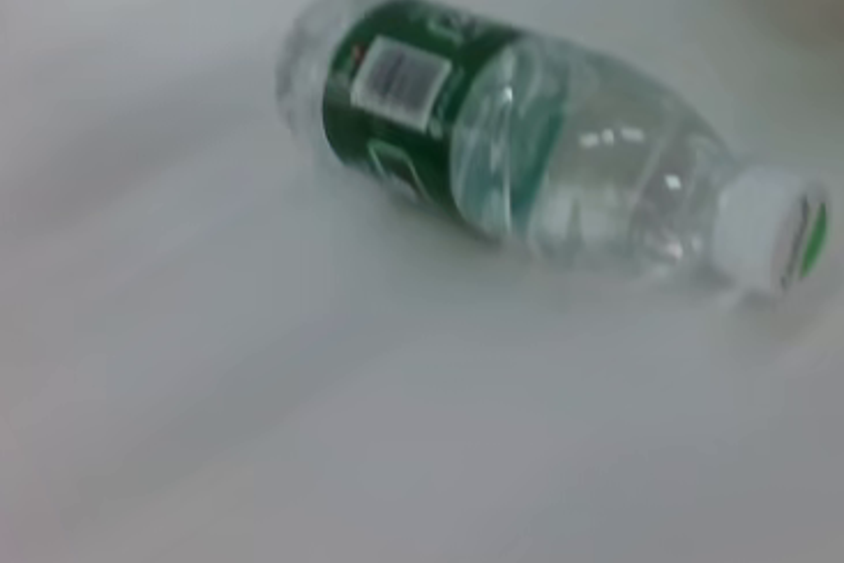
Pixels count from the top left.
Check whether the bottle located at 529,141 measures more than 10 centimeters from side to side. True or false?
false
